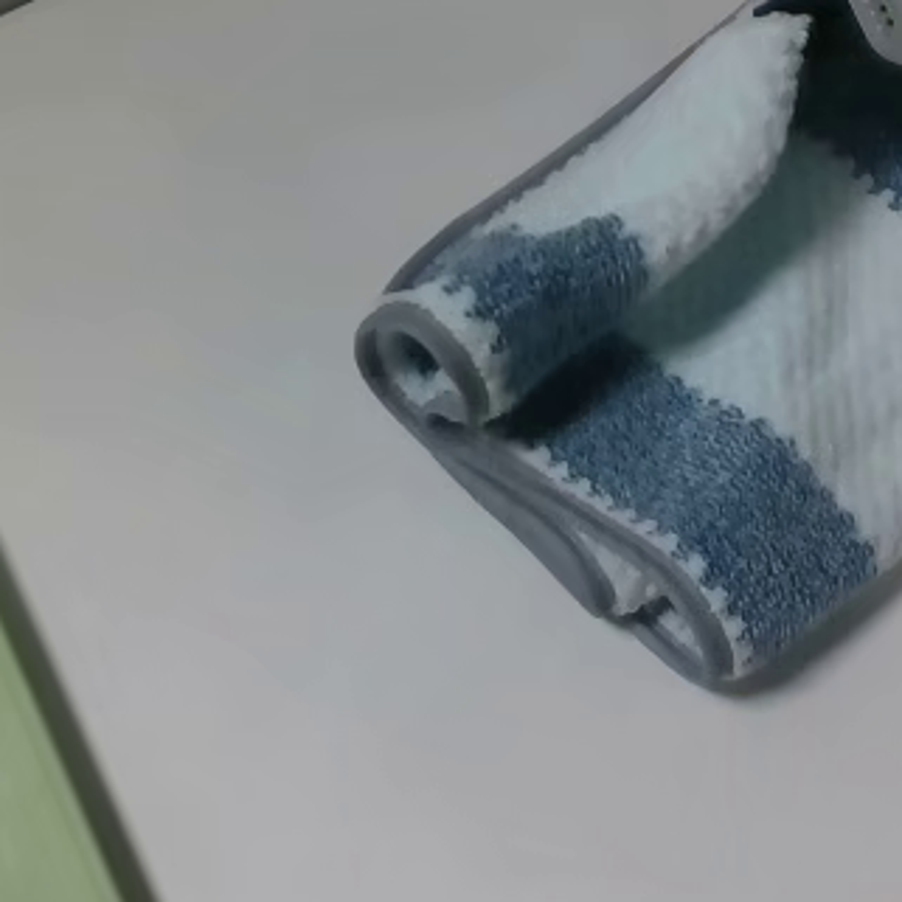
Looking at the image, how far left or right of the fingertips is the thin grey hem at pixel (557, 529)?
About 0.5 inches right, I think.
The thin grey hem at pixel (557, 529): still ahead of the fingertips after they advance 7 inches in the direction they face? True or false?
True
